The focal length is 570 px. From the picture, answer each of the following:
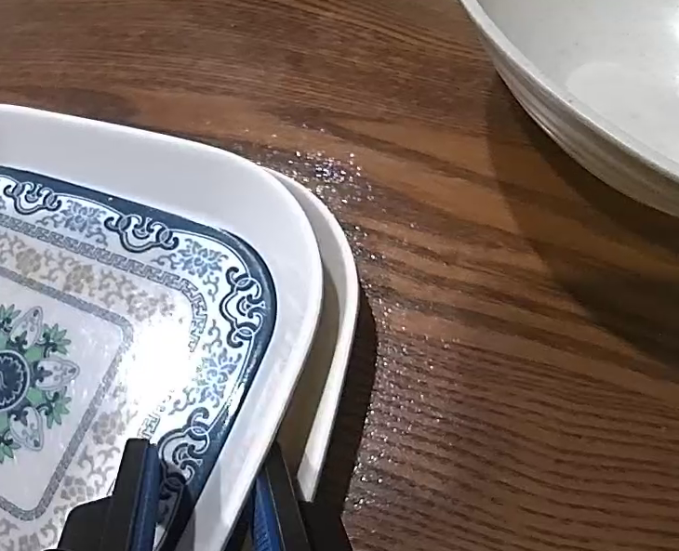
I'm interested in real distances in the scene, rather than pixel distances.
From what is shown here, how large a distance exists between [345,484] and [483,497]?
0.034 meters

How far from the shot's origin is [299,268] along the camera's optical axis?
12.6 centimetres

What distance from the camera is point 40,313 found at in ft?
0.429

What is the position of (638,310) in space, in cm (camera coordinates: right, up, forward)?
(8.6, -0.8, 14.8)

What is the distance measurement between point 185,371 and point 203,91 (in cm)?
10.8

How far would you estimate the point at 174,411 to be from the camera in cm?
12.1

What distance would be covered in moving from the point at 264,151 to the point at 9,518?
12.8 centimetres

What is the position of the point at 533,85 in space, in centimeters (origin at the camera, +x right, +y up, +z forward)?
(4.3, 4.0, 11.4)

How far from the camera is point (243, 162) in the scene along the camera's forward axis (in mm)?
132

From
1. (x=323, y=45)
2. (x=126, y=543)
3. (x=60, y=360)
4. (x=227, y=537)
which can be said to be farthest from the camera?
(x=323, y=45)

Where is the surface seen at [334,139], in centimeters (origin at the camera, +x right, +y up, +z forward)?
(-0.1, 4.2, 17.6)

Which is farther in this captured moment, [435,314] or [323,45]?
[323,45]

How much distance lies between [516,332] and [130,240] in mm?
103

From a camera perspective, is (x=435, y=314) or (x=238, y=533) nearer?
(x=238, y=533)

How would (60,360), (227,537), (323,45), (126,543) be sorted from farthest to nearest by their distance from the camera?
(323,45) → (60,360) → (227,537) → (126,543)

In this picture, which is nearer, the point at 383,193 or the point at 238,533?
the point at 238,533

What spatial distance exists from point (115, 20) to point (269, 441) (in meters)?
0.196

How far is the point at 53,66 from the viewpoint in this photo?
0.204m

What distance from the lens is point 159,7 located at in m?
0.216

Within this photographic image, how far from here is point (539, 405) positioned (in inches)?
5.40

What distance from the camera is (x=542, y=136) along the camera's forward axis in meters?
0.175

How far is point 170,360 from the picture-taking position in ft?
0.415

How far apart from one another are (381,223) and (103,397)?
88mm
